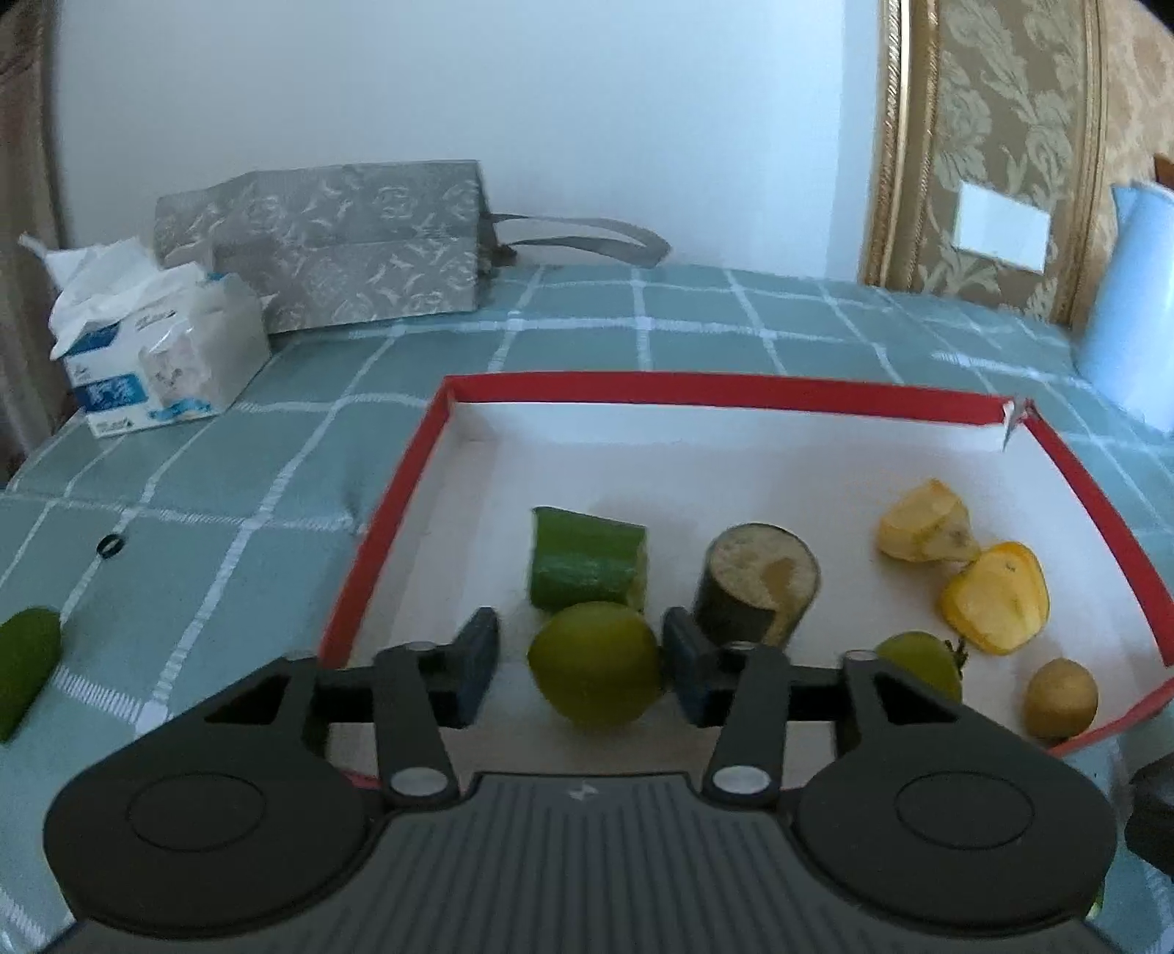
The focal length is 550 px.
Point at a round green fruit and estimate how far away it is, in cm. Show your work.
Position in the image: (595, 665)
Opposite edges: (540, 692), (655, 639)
Size in the image = sqrt((655 - 540)**2 + (692 - 639)**2) = 127 px
Real size ~ 3.2 cm
Distance = focal length * real size / size in the image = 550 * 3.2 / 127 = 13.9 cm
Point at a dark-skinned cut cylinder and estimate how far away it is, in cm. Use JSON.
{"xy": [760, 580], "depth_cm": 14.9}
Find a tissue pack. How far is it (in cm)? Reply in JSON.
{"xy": [162, 346], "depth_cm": 25.7}
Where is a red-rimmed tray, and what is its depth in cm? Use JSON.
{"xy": [382, 529], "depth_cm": 17.9}
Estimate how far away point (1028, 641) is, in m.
0.151
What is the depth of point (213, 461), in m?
0.260
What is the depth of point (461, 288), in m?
0.383
